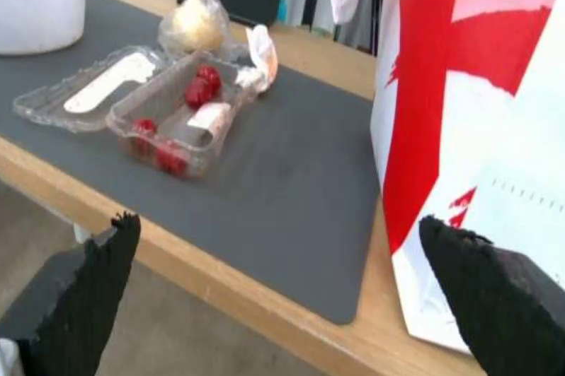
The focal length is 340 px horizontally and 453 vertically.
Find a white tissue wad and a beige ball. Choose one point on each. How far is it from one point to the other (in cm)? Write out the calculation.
White tissue wad: at (262, 52), depth ≈ 50.2 cm
Beige ball: at (195, 20), depth ≈ 50.8 cm
Offset in the image plane ≈ 10.5 cm
Depth offset = 50.8 − 50.2 = 0.6 cm
Straight-line distance = √(offset in the image plane² + depth offset²) = √(10.5² + 0.6²) = 10.5 cm
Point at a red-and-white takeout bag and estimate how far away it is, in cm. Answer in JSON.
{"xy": [494, 114], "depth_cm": 18.6}
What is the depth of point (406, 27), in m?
0.24
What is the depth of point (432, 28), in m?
0.22
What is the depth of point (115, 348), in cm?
106.8
